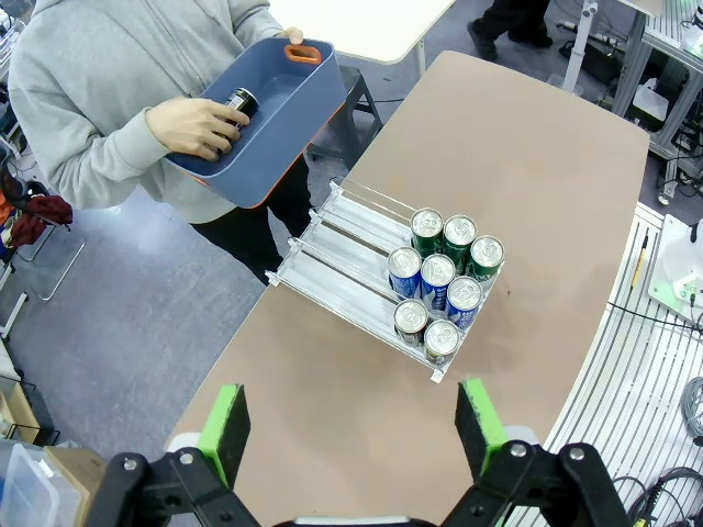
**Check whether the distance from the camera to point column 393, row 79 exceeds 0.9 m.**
yes

